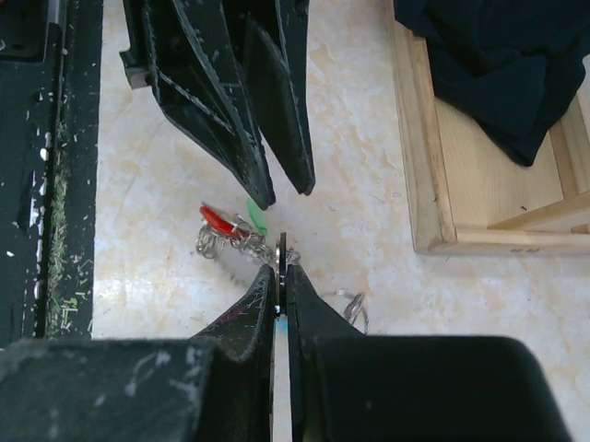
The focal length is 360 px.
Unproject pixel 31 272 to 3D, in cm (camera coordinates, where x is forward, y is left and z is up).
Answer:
(30.5, 22.4, -4.1)

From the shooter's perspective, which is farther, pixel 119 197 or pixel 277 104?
pixel 119 197

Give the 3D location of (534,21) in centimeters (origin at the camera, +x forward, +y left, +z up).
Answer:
(42.4, -28.4, 24.0)

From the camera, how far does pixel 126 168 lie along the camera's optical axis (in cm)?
34.7

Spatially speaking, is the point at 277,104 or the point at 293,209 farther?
the point at 293,209

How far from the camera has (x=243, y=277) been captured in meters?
0.346

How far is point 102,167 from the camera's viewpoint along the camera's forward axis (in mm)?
342

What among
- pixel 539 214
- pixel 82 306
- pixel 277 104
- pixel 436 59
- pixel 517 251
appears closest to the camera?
pixel 277 104

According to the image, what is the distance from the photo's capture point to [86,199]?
1.130 ft

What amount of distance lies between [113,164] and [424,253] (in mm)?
330

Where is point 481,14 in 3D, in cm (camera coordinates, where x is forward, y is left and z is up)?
(40.5, -21.2, 23.8)

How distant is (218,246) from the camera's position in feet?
1.128

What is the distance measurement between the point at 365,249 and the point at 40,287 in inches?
11.97

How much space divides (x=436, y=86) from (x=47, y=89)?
0.423m

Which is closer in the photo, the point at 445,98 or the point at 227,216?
the point at 227,216

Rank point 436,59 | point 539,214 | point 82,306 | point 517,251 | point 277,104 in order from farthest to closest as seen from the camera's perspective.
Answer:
point 436,59
point 517,251
point 539,214
point 82,306
point 277,104

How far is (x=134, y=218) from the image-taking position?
0.337 m

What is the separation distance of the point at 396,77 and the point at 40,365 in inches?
18.66

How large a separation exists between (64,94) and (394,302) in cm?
40.1

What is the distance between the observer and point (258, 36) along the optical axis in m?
0.160

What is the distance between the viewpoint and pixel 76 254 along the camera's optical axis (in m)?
0.332

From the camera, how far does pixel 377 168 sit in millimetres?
411

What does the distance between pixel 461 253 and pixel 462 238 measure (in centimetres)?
5.6
